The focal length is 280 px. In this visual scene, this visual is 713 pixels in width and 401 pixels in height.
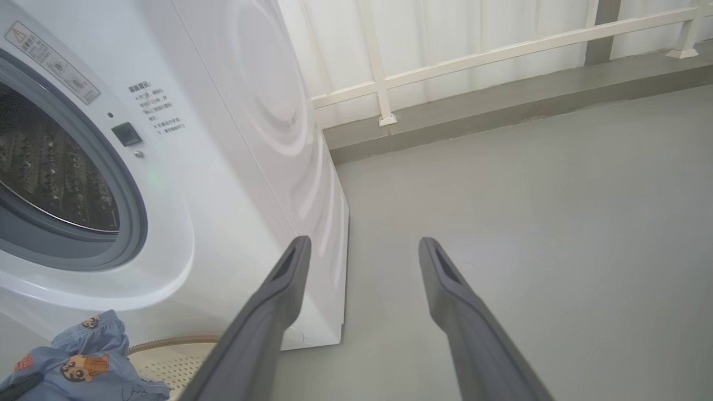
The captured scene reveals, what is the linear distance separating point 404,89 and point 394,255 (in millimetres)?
853

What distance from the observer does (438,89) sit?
3.930ft

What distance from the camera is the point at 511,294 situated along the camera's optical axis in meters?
0.526

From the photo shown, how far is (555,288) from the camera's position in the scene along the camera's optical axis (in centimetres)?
51.0

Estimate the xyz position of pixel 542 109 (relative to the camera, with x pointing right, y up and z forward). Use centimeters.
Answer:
(68.1, 41.1, 97.5)

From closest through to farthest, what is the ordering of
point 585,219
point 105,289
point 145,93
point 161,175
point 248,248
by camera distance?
point 145,93, point 161,175, point 248,248, point 105,289, point 585,219

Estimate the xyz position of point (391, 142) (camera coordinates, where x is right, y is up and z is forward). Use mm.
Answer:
(144, 317, 1089)

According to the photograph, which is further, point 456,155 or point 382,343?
point 456,155

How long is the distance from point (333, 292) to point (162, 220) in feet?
1.020

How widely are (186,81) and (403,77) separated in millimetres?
995

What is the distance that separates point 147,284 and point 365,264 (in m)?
0.441

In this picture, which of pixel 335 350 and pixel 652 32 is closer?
pixel 335 350

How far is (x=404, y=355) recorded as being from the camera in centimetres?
49.6

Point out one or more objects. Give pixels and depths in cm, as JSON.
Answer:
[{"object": "white railing", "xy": [475, 61], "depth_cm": 102.9}]

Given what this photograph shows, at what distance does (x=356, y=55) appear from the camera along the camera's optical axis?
41.73 inches

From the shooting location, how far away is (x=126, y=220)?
349 mm

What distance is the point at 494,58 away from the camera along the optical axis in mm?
1017

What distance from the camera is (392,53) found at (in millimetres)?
1051
